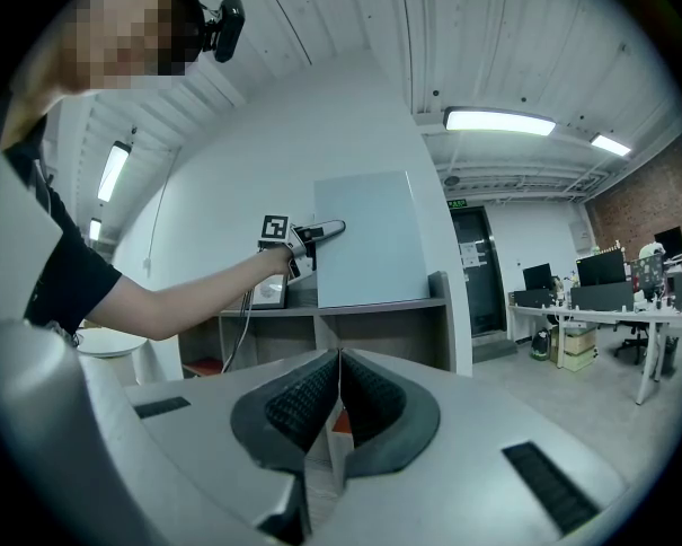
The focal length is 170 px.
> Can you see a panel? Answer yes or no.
yes
